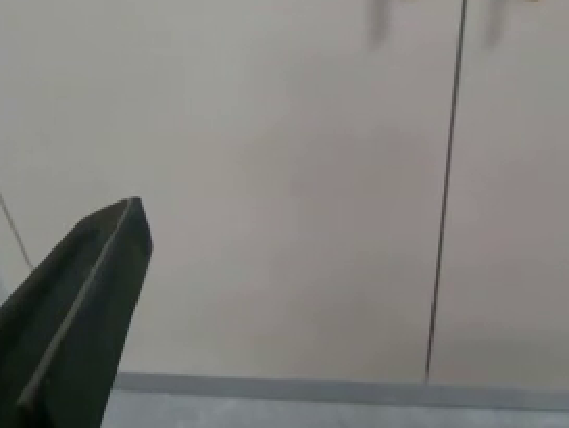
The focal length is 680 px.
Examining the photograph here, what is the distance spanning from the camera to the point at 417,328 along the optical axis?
649 millimetres

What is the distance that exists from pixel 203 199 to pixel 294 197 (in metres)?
0.078

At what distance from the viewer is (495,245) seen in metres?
0.566

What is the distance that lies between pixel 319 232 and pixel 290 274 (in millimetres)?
59

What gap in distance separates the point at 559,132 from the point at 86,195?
38.9 centimetres

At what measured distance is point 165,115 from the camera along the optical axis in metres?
0.531

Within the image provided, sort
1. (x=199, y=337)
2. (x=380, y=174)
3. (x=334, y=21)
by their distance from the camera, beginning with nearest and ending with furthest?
(x=334, y=21), (x=380, y=174), (x=199, y=337)

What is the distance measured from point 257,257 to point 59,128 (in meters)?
0.195

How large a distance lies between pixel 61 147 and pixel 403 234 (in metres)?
0.290

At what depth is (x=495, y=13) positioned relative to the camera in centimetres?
44.0

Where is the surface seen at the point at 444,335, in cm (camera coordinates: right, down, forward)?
(15.8, 12.0, 65.1)

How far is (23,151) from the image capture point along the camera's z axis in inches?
22.65

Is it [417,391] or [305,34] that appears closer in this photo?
[305,34]

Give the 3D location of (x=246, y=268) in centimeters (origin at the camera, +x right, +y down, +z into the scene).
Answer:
(-3.4, 5.1, 62.6)

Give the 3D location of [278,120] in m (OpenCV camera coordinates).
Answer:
(-0.004, -0.070, 0.519)

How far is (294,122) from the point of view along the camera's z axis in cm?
51.8

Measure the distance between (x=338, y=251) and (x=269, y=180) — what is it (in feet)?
0.308

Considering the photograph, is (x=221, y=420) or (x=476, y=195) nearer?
(x=476, y=195)

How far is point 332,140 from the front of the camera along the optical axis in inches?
20.63

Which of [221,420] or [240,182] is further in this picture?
[221,420]

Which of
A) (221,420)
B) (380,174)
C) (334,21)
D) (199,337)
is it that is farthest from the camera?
(221,420)

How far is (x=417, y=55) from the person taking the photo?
1.534ft

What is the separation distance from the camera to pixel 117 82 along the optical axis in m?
0.519
